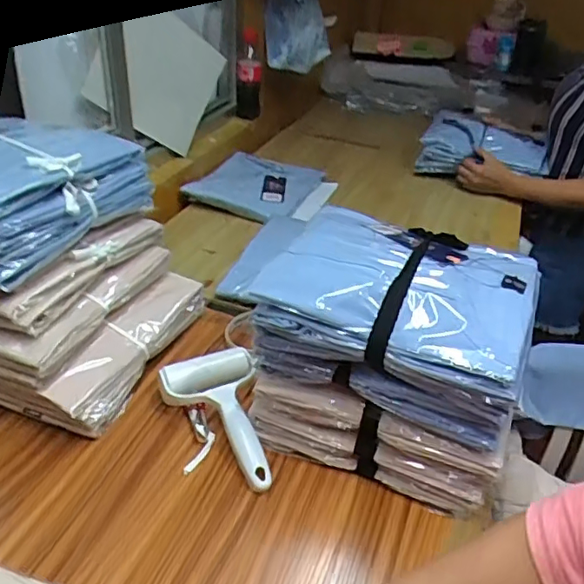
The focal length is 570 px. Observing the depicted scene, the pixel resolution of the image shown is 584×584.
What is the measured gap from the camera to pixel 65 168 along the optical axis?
0.617 m

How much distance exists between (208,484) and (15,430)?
23.3 centimetres

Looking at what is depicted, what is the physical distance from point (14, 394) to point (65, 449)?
8.8cm

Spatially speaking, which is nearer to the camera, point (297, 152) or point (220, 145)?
point (220, 145)

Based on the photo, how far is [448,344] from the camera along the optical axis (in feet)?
1.629

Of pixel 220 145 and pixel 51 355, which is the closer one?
pixel 51 355

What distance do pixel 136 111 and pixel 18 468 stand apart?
910mm

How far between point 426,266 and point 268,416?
0.235 metres

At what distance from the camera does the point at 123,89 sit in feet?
3.155

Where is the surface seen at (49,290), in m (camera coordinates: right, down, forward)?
(-0.259, -0.001, 0.605)

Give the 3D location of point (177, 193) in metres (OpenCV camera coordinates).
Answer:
(-0.220, -0.190, 1.094)

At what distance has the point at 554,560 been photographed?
346 mm

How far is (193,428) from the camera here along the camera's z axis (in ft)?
2.161

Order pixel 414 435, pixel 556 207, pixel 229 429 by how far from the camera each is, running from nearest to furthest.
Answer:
pixel 414 435 < pixel 229 429 < pixel 556 207

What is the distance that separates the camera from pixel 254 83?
1286 mm

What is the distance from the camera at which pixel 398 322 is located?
0.524m

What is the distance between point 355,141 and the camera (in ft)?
4.834

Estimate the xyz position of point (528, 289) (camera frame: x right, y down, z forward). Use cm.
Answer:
(23.0, -0.2, 55.1)

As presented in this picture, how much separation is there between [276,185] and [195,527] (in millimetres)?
724

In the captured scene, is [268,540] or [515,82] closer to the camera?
[268,540]

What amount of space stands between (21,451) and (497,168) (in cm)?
101.6

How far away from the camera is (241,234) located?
42.19 inches

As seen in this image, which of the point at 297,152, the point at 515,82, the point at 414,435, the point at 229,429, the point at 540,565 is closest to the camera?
the point at 540,565
